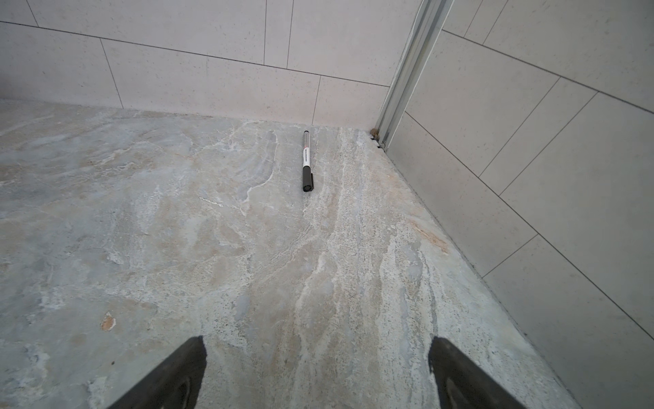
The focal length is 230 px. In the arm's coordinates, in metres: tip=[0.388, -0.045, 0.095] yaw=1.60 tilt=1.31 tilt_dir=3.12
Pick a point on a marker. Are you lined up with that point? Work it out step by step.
Marker: pixel (307, 176)
Going straight down, the gripper lands at: (298, 393)
Gap right in the image ≈ -0.006 m (measured in the arm's xy plane; from this camera angle, the point appears right of the landing spot)
Gap up in the image ≈ 0.214 m
Image right, in the arm's axes = (cos(yaw), sin(yaw)) = (cos(1.60), sin(1.60)) = (-0.029, 1.000)
Image up, in the arm's axes = (-sin(yaw), cos(yaw)) = (-1.000, -0.029)
Move = gap right × image right + gap up × image up = -0.006 × (-0.029, 1.000) + 0.214 × (-1.000, -0.029) = (-0.214, -0.012) m
New position = tip + move = (0.388, -0.045) + (-0.214, -0.012) = (0.174, -0.057) m
Length of the move = √((-0.214)² + (-0.012)²) = 0.214 m
Lined up (within 0.02 m)? 0.214 ≥ 0.02, so no
